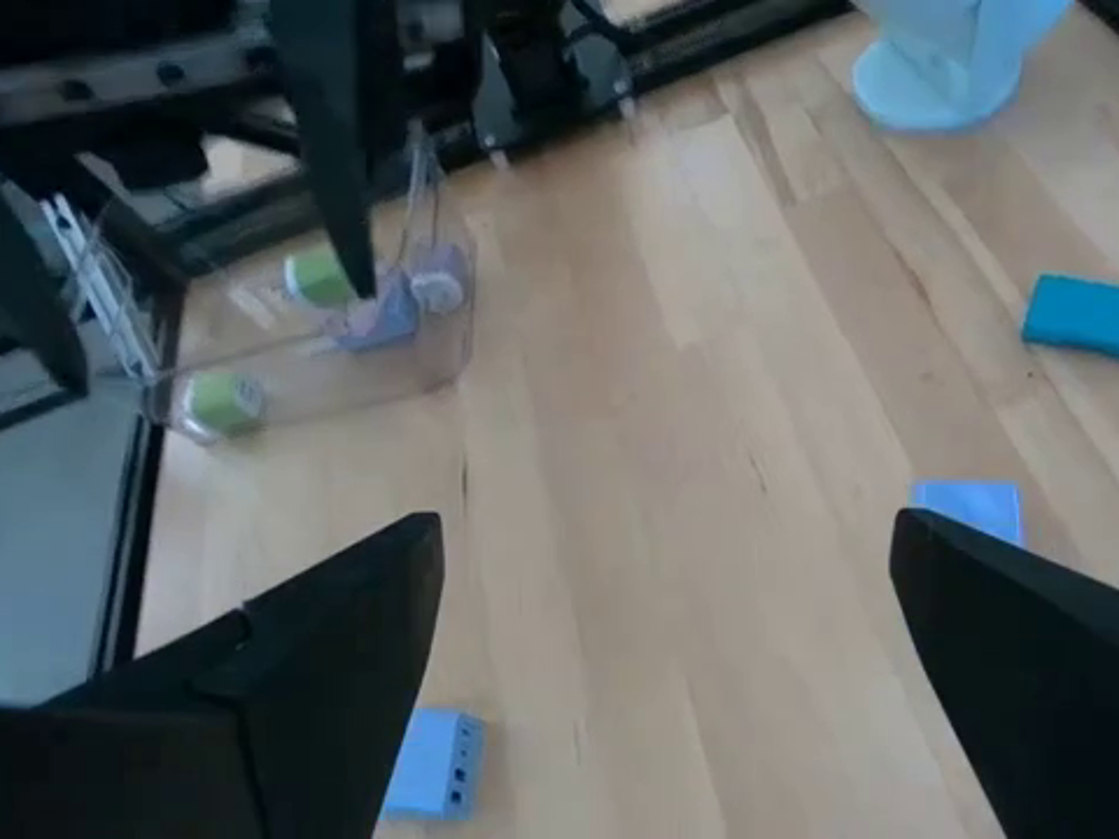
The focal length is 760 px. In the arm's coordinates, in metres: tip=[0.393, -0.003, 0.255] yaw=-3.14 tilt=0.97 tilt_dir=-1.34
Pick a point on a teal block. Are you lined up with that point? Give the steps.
Teal block: at (1087, 315)
Where the gripper would land if it went straight down: (820, 781)
Error right in the image ≈ 0.162 m
Error up in the image ≈ 0.206 m
Image right, in the arm's axes = (cos(yaw), sin(yaw)) = (cos(-3.14), sin(-3.14)) = (-1.000, -0.002)
Image up, in the arm's axes = (-sin(yaw), cos(yaw)) = (0.002, -1.000)
Move = error right · image right + error up · image up = 0.162 · (-1.000, -0.002) + 0.206 · (0.002, -1.000) = (-0.162, -0.206) m
Goal = tip + move = (0.393, -0.003) + (-0.162, -0.206) = (0.231, -0.209) m
Length of the move = √((-0.162)² + (-0.206)²) = 0.262 m
Lined up (within 0.02 m)? 0.262 ≥ 0.02, so no
